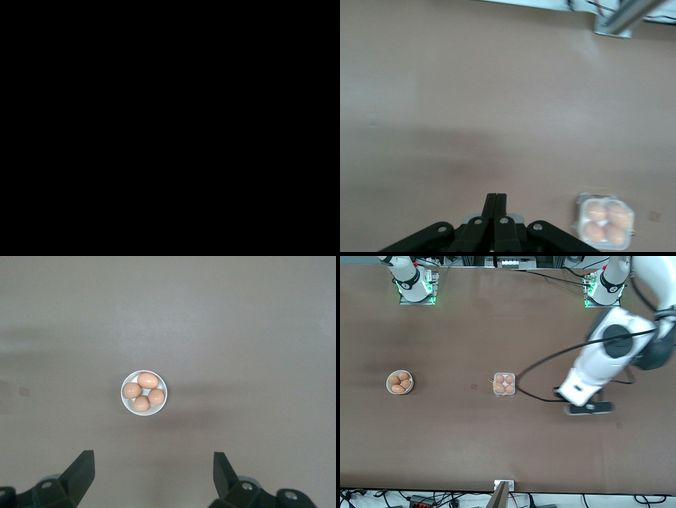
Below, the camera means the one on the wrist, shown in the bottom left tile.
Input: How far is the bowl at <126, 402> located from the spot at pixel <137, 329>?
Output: 199 millimetres
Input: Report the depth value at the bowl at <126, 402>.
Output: 541 millimetres
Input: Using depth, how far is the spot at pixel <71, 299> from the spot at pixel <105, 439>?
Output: 397 millimetres
